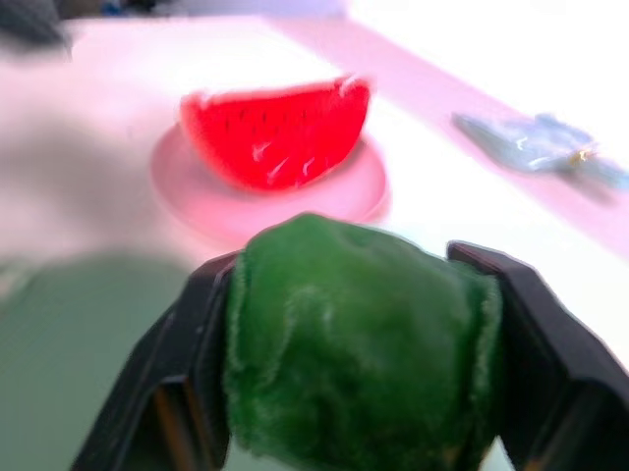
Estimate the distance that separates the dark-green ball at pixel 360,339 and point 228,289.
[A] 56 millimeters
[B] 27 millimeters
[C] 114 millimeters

[B]

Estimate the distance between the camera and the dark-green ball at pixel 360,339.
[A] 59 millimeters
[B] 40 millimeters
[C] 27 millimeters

[A]

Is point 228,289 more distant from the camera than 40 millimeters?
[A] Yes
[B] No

[A]

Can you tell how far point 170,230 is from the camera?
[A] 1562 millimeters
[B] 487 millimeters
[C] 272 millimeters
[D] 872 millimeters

[C]

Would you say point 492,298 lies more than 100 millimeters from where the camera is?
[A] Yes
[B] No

[B]

